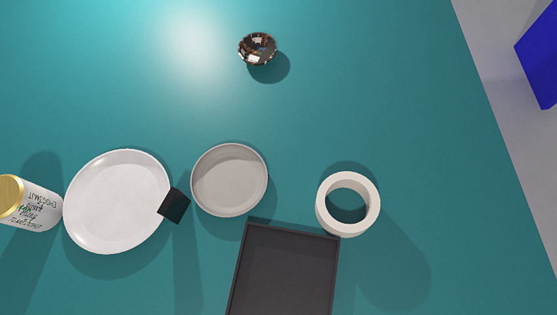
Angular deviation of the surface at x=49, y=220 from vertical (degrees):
0 degrees
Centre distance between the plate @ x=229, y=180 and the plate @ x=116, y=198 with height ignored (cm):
20.4 cm
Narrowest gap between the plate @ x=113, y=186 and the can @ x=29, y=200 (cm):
0.6 cm
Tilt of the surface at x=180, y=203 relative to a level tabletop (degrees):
90 degrees
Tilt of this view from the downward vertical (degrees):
22 degrees
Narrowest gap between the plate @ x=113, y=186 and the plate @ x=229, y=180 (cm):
3.6 cm
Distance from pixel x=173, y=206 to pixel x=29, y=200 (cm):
22.3 cm
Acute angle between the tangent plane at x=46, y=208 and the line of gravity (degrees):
0 degrees
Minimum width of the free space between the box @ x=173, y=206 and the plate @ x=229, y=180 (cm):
0.8 cm
